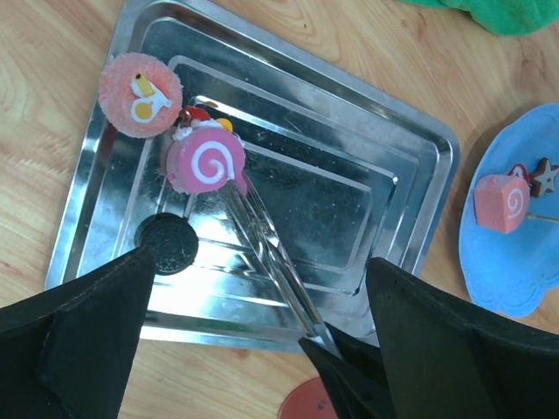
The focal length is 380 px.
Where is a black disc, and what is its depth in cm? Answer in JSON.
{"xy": [168, 236], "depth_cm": 29.0}
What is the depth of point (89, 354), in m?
0.10
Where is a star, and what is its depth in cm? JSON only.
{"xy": [543, 176], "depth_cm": 45.5}
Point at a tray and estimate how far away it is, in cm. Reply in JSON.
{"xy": [353, 157], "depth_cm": 35.5}
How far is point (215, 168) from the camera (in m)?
0.27
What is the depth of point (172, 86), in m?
0.25
